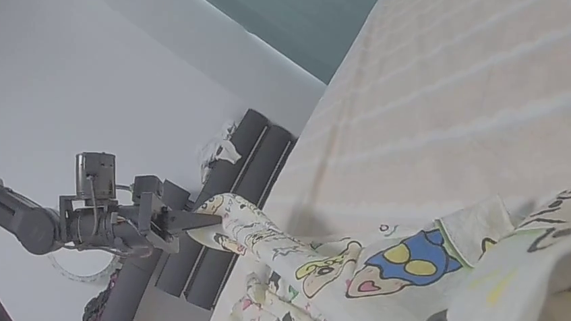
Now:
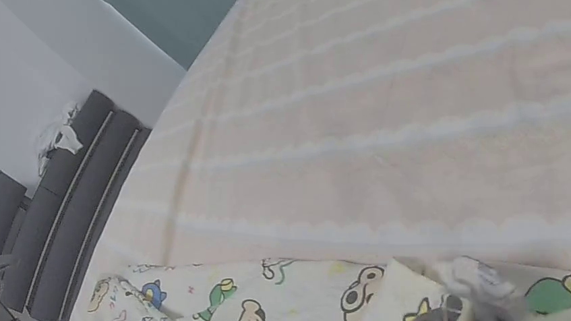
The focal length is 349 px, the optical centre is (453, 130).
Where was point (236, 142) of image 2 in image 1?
[364, 140]
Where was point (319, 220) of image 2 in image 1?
[423, 200]
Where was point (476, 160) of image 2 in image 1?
[559, 137]
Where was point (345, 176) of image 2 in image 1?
[447, 161]
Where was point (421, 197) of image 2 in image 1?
[507, 175]
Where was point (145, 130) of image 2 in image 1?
[294, 140]
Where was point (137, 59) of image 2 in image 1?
[286, 80]
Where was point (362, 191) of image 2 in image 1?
[460, 172]
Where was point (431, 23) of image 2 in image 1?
[525, 14]
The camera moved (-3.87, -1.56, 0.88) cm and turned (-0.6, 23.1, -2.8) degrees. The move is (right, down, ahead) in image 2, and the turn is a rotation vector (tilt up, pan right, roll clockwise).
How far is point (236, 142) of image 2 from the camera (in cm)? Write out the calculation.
Match in image 1: (364, 140)
Lens distortion: too large to triangulate
Depth by eye ~ 38.3 cm
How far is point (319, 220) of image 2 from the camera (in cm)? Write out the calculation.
Match in image 1: (423, 200)
Lens distortion: too large to triangulate
Depth by eye ~ 24.9 cm
